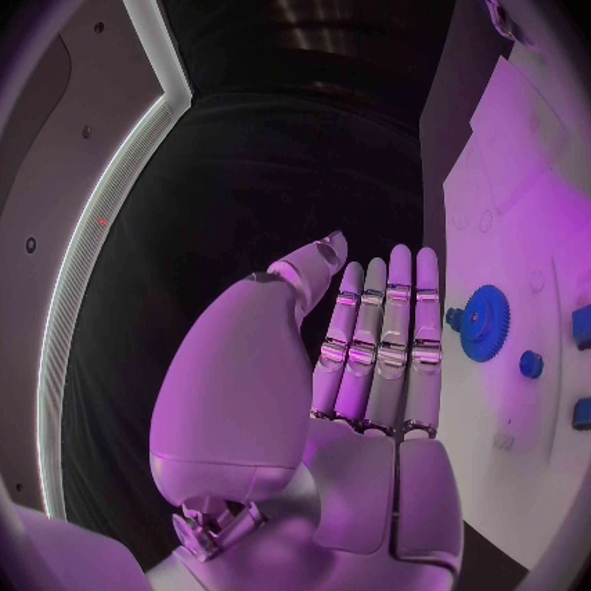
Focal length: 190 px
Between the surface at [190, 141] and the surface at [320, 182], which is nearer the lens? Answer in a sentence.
Between the surface at [320, 182] and the surface at [190, 141], the one closer to the camera is the surface at [320, 182].
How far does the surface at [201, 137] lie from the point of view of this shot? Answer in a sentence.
The range from the camera to the surface at [201, 137] is 34.9 inches.
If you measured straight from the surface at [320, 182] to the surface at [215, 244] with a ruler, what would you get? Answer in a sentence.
Between the surface at [320, 182] and the surface at [215, 244], the distance is 17.4 inches.
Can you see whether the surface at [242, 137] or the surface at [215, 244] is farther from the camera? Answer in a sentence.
Between the surface at [242, 137] and the surface at [215, 244], the more distant from the lens is the surface at [242, 137].
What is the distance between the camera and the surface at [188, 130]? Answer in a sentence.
In camera coordinates, the surface at [188, 130] has a depth of 37.2 inches.
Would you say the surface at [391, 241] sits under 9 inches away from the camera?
No
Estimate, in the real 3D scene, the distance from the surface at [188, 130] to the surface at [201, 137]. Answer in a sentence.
A string stretched from the surface at [188, 130] to the surface at [201, 137] would measure 7.8 inches.
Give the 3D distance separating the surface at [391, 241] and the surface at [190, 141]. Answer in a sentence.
Measured in 3D, the distance from the surface at [391, 241] to the surface at [190, 141] is 46.1 inches.
